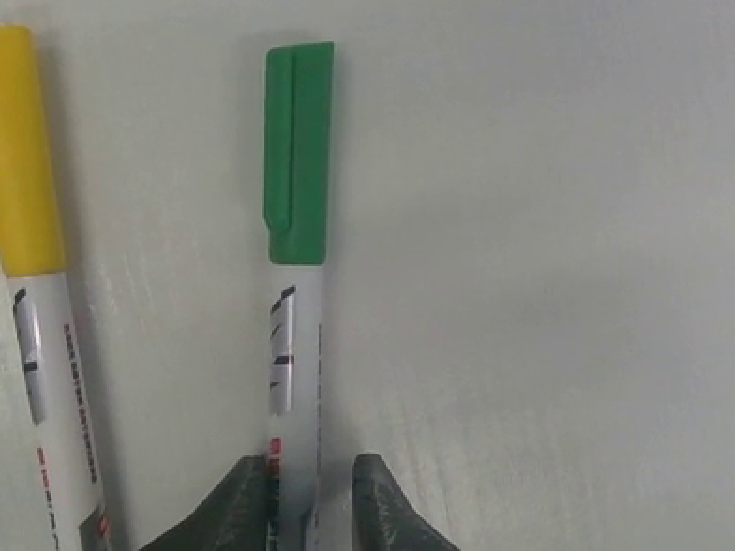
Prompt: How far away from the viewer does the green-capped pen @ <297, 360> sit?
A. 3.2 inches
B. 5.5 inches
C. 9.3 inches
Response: B. 5.5 inches

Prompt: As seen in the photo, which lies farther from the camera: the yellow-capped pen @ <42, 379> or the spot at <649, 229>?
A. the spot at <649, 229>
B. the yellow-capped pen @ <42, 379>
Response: A. the spot at <649, 229>

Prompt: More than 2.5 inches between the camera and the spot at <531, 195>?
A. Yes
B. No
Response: A. Yes

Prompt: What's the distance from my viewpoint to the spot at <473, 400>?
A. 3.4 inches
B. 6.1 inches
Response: B. 6.1 inches

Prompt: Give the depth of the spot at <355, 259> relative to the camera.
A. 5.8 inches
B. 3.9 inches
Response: A. 5.8 inches

